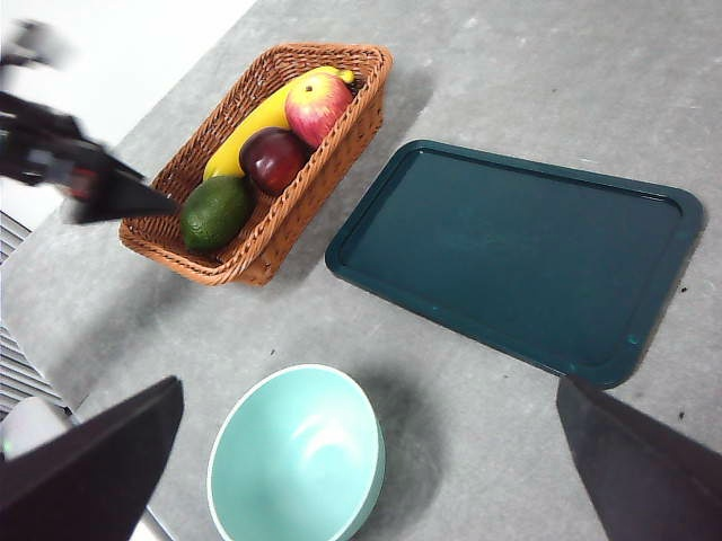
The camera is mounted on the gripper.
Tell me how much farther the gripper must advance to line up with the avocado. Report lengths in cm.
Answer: 37.8cm
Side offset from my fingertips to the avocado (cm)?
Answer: 15.0cm left
